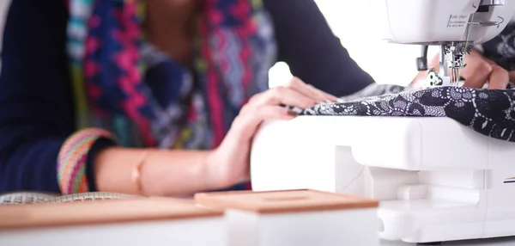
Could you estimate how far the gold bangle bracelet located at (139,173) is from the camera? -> 1516 millimetres or so.
